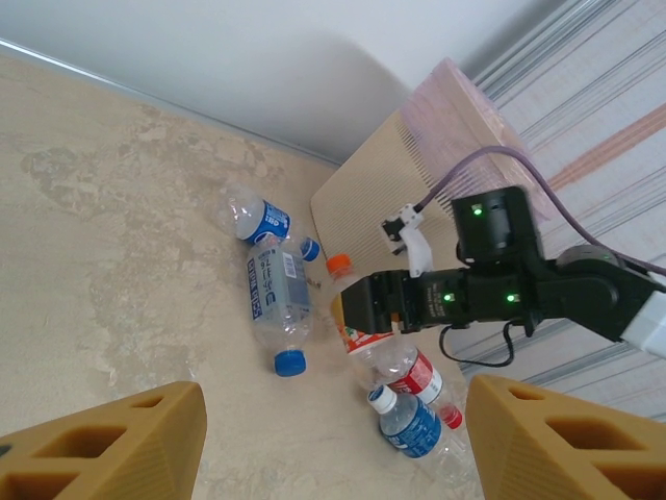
Aligning the TCP with the blue cap at 290,364 requires a shift to the left.
The z-distance from the camera to the blue cap at 290,364 is 419 millimeters.
I need to move sideways to line up with the small blue-labelled bottle at 258,217, and the move is 88 millimeters left.
To be level with the small blue-labelled bottle at 258,217, the gripper must still advance 383 millimeters.
